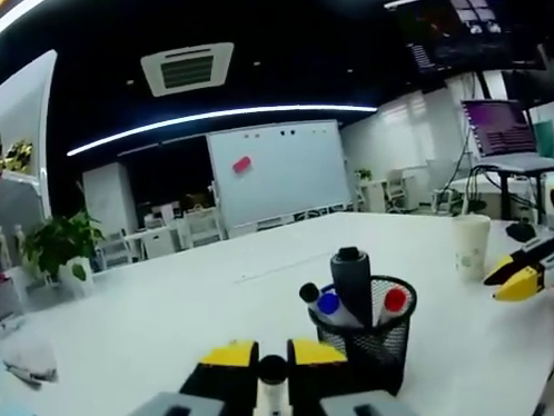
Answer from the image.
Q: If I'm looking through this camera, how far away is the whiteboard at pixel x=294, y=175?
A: around 146.7 cm
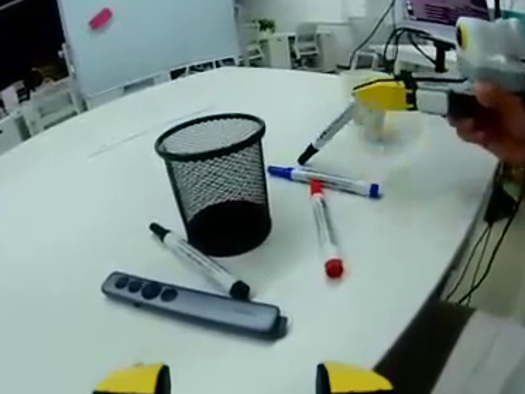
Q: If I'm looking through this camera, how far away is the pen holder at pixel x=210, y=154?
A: around 19.5 cm
